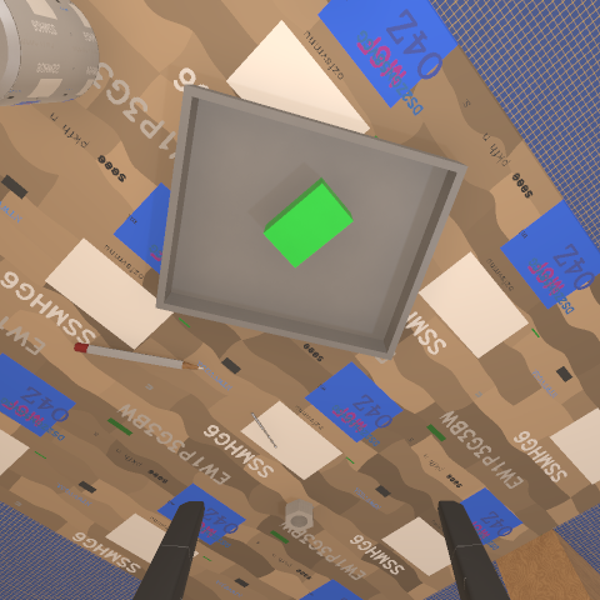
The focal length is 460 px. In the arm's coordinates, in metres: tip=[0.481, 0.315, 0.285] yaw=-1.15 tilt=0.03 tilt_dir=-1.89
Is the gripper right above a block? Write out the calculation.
Block: at (308, 223)
Going straight down, the gripper lands at: (314, 229)
Offset right in the picture ≈ -0.005 m
Offset up in the picture ≈ 0.006 m
Picture right, in the arm's axes = (cos(yaw), sin(yaw)) = (cos(-1.15), sin(-1.15)) = (0.408, -0.913)
Picture up, in the arm's axes = (-sin(yaw), cos(yaw)) = (0.913, 0.408)
Move = offset right × picture right + offset up × picture up = -0.005 × (0.408, -0.913) + 0.006 × (0.913, 0.408) = (0.003, 0.007) m
Target = tip + move = (0.481, 0.315) + (0.003, 0.007) = (0.484, 0.322) m
Distance to move = √(0.003² + 0.007²) = 0.008 m
Lined up (within 0.02 m)? 0.008 < 0.02, so yes
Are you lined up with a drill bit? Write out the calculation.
Drill bit: at (263, 429)
Going straight down, the gripper lands at: (314, 229)
Offset right in the picture ≈ -0.056 m
Offset up in the picture ≈ -0.231 m
Picture right, in the arm's axes = (cos(yaw), sin(yaw)) = (cos(-1.15), sin(-1.15)) = (0.408, -0.913)
Picture up, in the arm's axes = (-sin(yaw), cos(yaw)) = (0.913, 0.408)
Move = offset right × picture right + offset up × picture up = -0.056 × (0.408, -0.913) + (-0.231) × (0.913, 0.408) = (-0.234, -0.043) m
Target = tip + move = (0.481, 0.315) + (-0.234, -0.043) = (0.247, 0.272) m
Distance to move = √((-0.234)² + (-0.043)²) = 0.238 m
Lined up (within 0.02 m)? 0.238 ≥ 0.02, so no
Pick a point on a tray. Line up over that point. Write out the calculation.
Tray: at (264, 179)
Going straight down, the gripper lands at: (314, 229)
Offset right in the picture ≈ -0.041 m
Offset up in the picture ≈ 0.036 m
Picture right, in the arm's axes = (cos(yaw), sin(yaw)) = (cos(-1.15), sin(-1.15)) = (0.408, -0.913)
Picture up, in the arm's axes = (-sin(yaw), cos(yaw)) = (0.913, 0.408)
Move = offset right × picture right + offset up × picture up = -0.041 × (0.408, -0.913) + 0.036 × (0.913, 0.408) = (0.016, 0.052) m
Target = tip + move = (0.481, 0.315) + (0.016, 0.052) = (0.497, 0.367) m
Distance to move = √(0.016² + 0.052²) = 0.054 m
Lined up before the move (within 0.02 m)? 0.054 ≥ 0.02, so no
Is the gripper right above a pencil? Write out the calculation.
Pencil: at (133, 356)
Going straight down, the gripper lands at: (314, 229)
Offset right in the picture ≈ -0.178 m
Offset up in the picture ≈ -0.133 m
Picture right, in the arm's axes = (cos(yaw), sin(yaw)) = (cos(-1.15), sin(-1.15)) = (0.408, -0.913)
Picture up, in the arm's axes = (-sin(yaw), cos(yaw)) = (0.913, 0.408)
Move = offset right × picture right + offset up × picture up = -0.178 × (0.408, -0.913) + (-0.133) × (0.913, 0.408) = (-0.194, 0.108) m
Target = tip + move = (0.481, 0.315) + (-0.194, 0.108) = (0.287, 0.423) m
Distance to move = √((-0.194)² + 0.108²) = 0.222 m
Lined up (within 0.02 m)? 0.222 ≥ 0.02, so no
